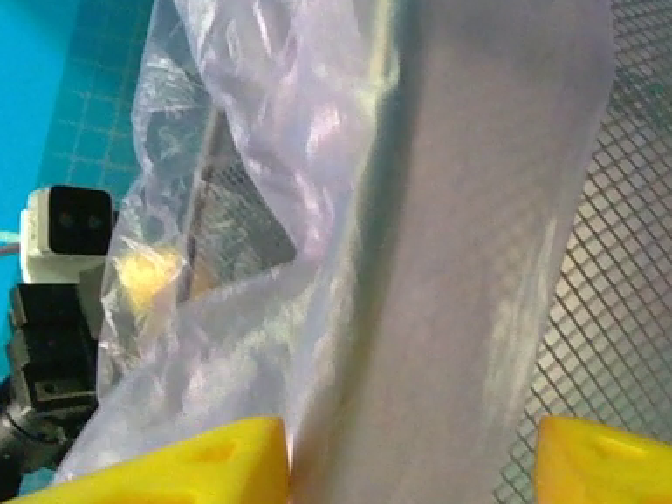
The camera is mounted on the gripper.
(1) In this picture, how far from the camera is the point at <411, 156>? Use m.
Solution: 0.091
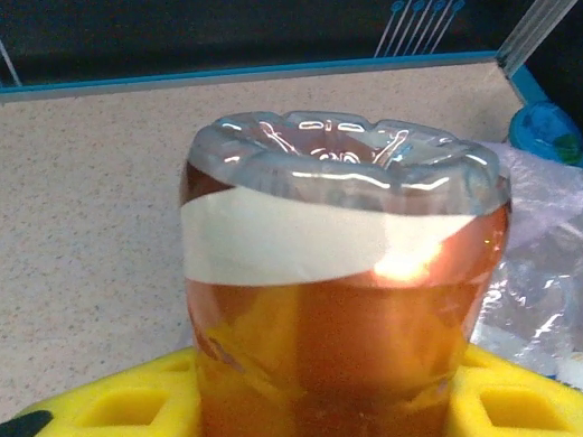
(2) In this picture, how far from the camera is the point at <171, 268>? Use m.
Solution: 0.463
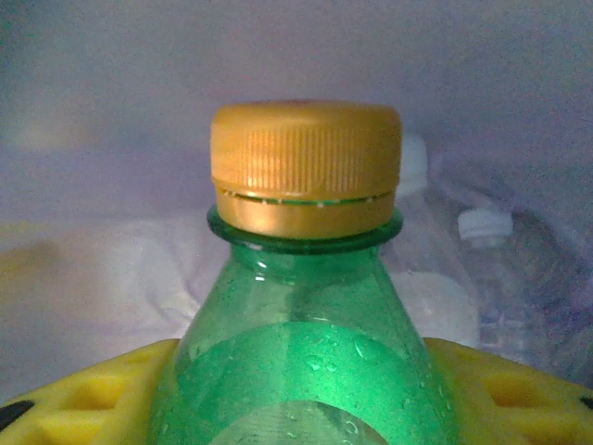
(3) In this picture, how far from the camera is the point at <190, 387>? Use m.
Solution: 0.068
